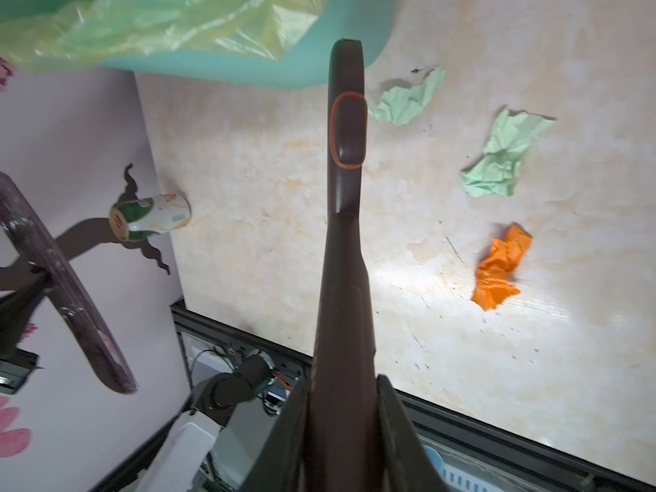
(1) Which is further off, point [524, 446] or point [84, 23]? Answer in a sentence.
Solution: Between point [524, 446] and point [84, 23], the more distant from the lens is point [524, 446].
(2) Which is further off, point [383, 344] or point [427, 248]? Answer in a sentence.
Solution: Between point [383, 344] and point [427, 248], the more distant from the lens is point [383, 344].
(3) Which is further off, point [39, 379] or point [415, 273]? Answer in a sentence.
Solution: Between point [39, 379] and point [415, 273], the more distant from the lens is point [39, 379].
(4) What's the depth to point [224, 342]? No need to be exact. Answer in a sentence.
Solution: The distance from the camera to point [224, 342] is 63 centimetres.
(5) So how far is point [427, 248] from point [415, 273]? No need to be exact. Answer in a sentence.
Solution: From point [427, 248] to point [415, 273] it is 4 centimetres.
